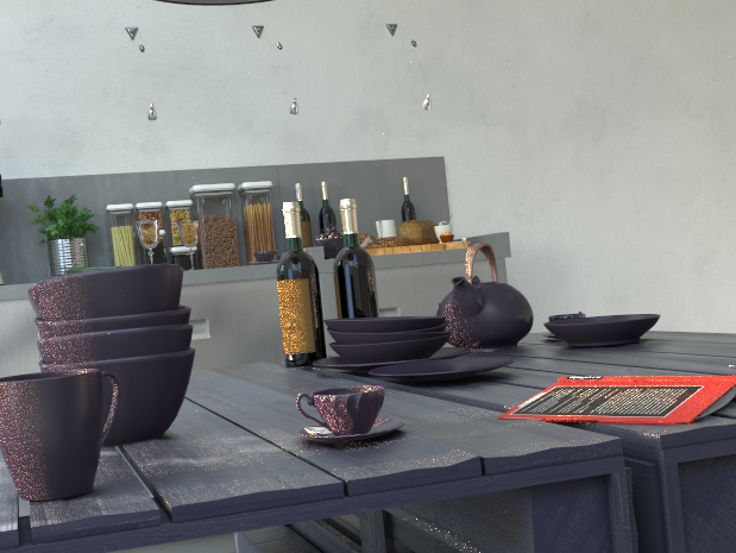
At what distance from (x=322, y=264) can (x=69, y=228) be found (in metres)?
0.97

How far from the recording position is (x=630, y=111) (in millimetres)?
4978

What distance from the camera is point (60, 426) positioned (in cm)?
90

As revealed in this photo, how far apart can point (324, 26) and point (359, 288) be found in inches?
101

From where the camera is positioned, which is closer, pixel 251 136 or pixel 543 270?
pixel 251 136

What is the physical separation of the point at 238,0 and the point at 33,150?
2.33 meters

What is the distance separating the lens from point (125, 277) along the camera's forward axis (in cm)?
120

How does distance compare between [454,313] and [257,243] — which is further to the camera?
[257,243]

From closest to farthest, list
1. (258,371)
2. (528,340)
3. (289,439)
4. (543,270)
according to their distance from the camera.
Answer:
(289,439), (258,371), (528,340), (543,270)

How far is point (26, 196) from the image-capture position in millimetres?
4068

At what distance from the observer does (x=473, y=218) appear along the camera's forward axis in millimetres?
4699

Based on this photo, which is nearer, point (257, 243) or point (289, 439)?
point (289, 439)

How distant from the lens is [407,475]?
3.00ft

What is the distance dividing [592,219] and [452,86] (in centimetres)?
91

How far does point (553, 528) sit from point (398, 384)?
715mm

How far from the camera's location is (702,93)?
16.8ft

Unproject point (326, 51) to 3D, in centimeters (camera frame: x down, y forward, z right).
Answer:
(-97, 450, -17)

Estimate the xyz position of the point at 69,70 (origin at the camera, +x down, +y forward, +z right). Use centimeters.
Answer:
(-82, 415, -119)

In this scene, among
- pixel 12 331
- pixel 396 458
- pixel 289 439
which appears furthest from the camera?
pixel 12 331

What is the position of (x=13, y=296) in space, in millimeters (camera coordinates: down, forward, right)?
(69, 3511, -1212)

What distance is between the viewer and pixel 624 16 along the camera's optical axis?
4987 mm

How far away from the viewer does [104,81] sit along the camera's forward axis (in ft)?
13.7

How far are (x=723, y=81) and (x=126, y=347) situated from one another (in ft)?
15.0
